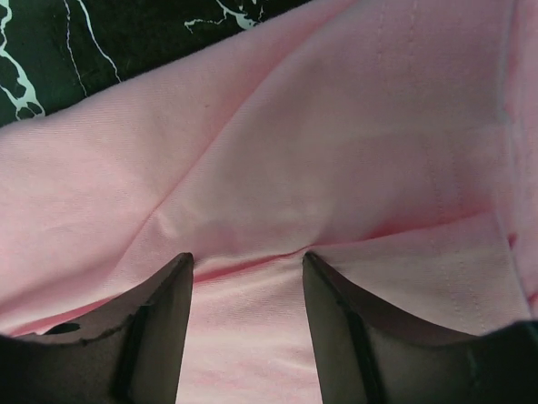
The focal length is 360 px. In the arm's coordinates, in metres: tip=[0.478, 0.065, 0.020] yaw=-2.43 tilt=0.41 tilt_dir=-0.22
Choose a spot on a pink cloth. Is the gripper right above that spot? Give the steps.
Pink cloth: at (357, 129)
Spot straight below the gripper: (247, 258)
Gap right in the image ≈ 0.037 m
Gap up in the image ≈ 0.058 m
Image right, in the arm's axes = (cos(yaw), sin(yaw)) = (cos(-2.43), sin(-2.43)) = (-0.757, -0.653)
Image up, in the arm's axes = (-sin(yaw), cos(yaw)) = (0.653, -0.757)
Move = gap right * image right + gap up * image up = 0.037 * (-0.757, -0.653) + 0.058 * (0.653, -0.757) = (0.010, -0.068) m
Goal = tip + move = (0.478, 0.065) + (0.010, -0.068) = (0.488, -0.003) m
Length of the move = sqrt(0.010^2 + (-0.068)^2) = 0.069 m
Lined up (within 0.02 m)? 0.069 >= 0.02, so no
